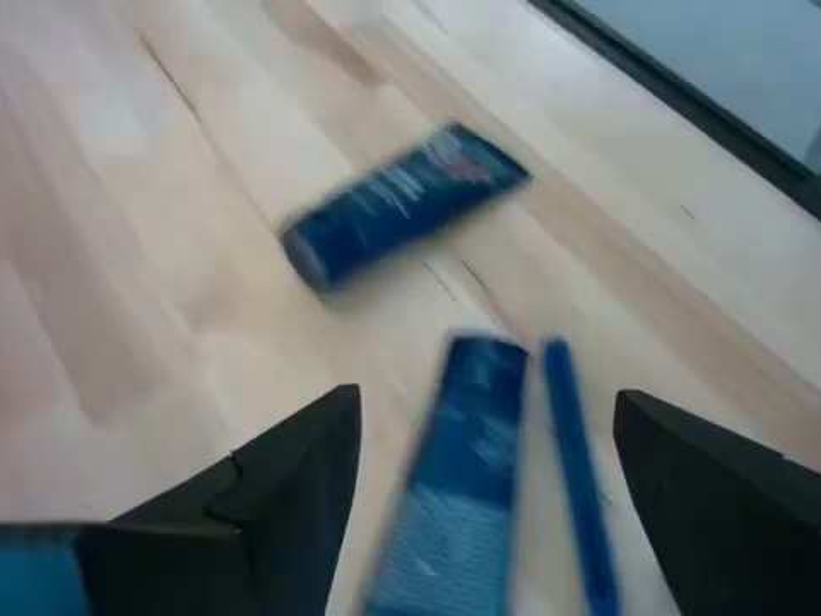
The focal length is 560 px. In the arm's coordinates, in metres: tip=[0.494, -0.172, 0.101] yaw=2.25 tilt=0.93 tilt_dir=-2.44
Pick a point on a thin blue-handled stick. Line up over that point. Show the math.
Thin blue-handled stick: at (596, 558)
Going straight down, the gripper lands at: (480, 492)
Gap right in the image: about 0.034 m
Gap up in the image: about -0.016 m
Image right, in the arm's axes = (cos(yaw), sin(yaw)) = (cos(2.25), sin(2.25)) = (-0.628, 0.778)
Image up, in the arm's axes = (-sin(yaw), cos(yaw)) = (-0.778, -0.628)
Move = gap right * image right + gap up * image up = 0.034 * (-0.628, 0.778) + (-0.016) * (-0.778, -0.628) = (-0.009, 0.037) m
Goal = tip + move = (0.494, -0.172) + (-0.009, 0.037) = (0.485, -0.135) m
Length of the move = sqrt((-0.009)^2 + 0.037^2) = 0.038 m
Lined up before the move (within 0.02 m)? 0.038 >= 0.02, so no
